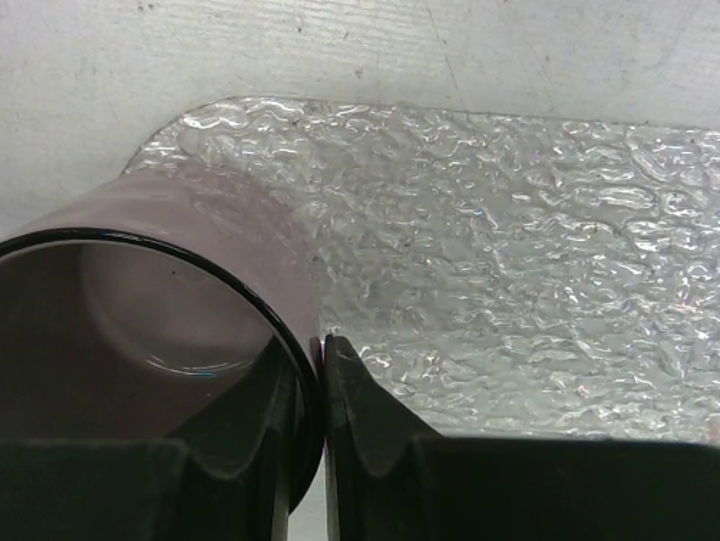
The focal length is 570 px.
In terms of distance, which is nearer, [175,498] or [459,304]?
[175,498]

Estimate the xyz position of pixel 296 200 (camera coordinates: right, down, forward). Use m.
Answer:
(-0.022, -0.024, 0.195)

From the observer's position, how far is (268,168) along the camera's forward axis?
0.191 metres

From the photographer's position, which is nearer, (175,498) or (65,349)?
(175,498)

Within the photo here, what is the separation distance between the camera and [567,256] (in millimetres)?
202

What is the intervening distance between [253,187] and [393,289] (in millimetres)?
62

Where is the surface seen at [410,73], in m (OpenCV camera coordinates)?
(0.016, -0.063, 0.183)

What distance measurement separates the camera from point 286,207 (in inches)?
7.69

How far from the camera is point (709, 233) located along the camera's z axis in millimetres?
199

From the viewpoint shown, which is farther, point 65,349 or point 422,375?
point 422,375

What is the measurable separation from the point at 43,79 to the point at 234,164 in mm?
70

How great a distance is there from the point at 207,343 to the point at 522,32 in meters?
0.140

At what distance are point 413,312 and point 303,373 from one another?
9.5cm

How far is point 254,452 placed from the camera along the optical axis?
7.0cm

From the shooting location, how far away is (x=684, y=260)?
20.3 centimetres

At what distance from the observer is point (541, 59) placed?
0.182 m

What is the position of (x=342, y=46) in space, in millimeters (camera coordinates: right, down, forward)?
(-6, -71, 180)

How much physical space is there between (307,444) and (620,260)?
0.445ft

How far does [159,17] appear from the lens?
0.176 meters

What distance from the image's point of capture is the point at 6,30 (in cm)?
17.7

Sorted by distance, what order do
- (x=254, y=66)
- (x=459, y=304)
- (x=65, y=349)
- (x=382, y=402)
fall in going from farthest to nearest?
1. (x=459, y=304)
2. (x=254, y=66)
3. (x=65, y=349)
4. (x=382, y=402)

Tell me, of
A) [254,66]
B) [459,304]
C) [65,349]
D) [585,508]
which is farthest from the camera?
[459,304]

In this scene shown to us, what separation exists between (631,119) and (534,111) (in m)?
0.032
